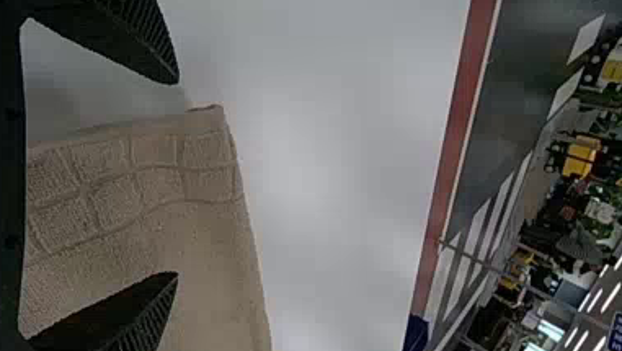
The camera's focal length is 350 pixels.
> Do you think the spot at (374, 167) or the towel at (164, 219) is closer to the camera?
the towel at (164, 219)
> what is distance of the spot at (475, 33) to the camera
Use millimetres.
2465 mm
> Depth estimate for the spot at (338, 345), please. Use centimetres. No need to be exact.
57 cm
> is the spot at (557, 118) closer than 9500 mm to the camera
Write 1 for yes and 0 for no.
1
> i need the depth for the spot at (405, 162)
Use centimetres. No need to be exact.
50 cm
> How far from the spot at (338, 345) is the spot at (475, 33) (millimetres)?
2551 mm
